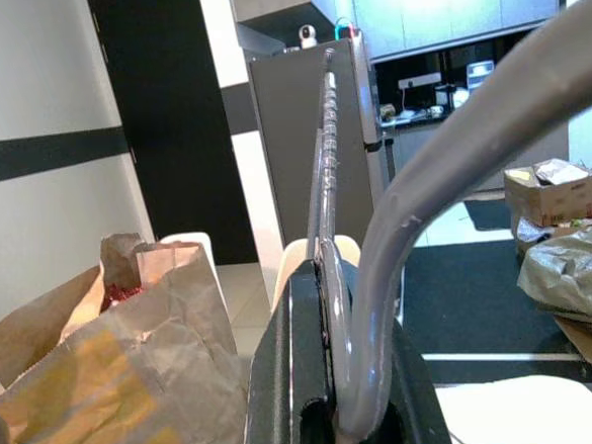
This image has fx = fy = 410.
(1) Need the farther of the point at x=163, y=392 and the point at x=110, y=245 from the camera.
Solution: the point at x=110, y=245
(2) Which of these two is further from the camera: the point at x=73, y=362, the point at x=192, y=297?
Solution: the point at x=192, y=297
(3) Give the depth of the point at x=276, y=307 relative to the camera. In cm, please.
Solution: 8.2 centimeters
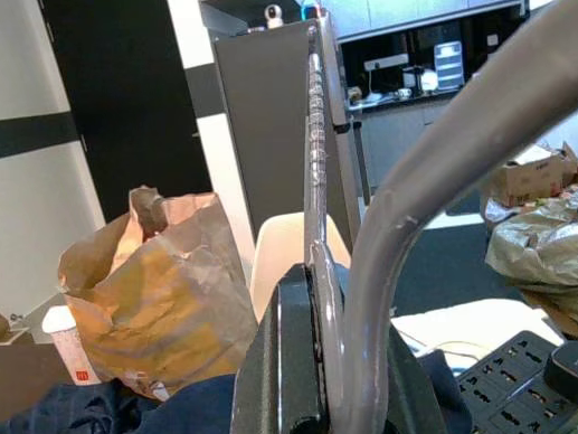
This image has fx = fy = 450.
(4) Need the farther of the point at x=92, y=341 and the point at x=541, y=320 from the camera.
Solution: the point at x=541, y=320
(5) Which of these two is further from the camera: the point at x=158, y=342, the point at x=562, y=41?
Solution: the point at x=158, y=342
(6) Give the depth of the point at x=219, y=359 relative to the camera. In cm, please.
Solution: 51.0 centimeters
